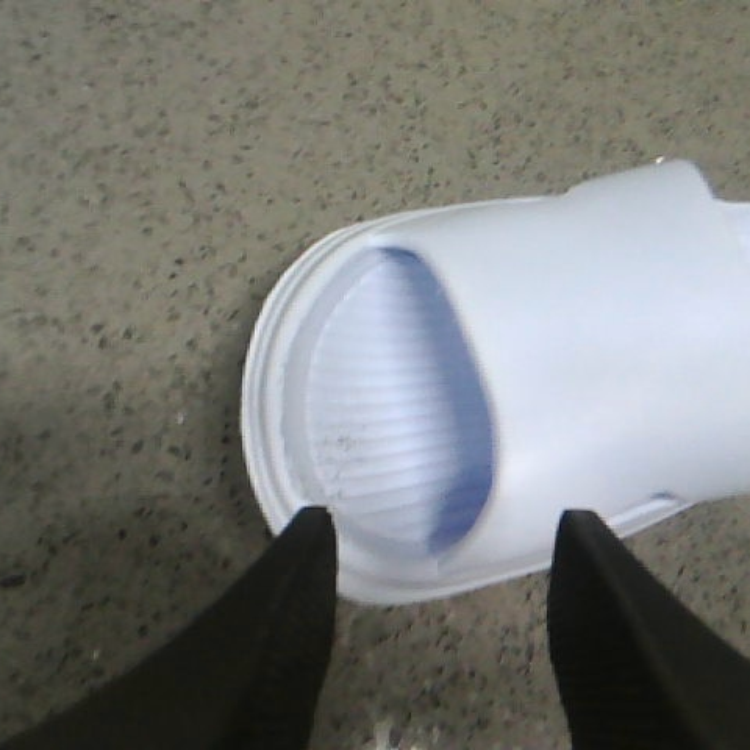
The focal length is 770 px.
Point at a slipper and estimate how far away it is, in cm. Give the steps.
Location: (639, 347)
Edges: (535, 198), (630, 532)
Apparent size = √((630 - 535)² + (532 - 198)²) = 347 px
True size ≈ 8.8 cm
Distance from the camera = focal length × true size / apparent size = 770 × 8.8 / 347 = 19.5 cm
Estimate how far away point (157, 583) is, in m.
0.168
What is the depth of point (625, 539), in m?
0.219
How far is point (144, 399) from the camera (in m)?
0.180
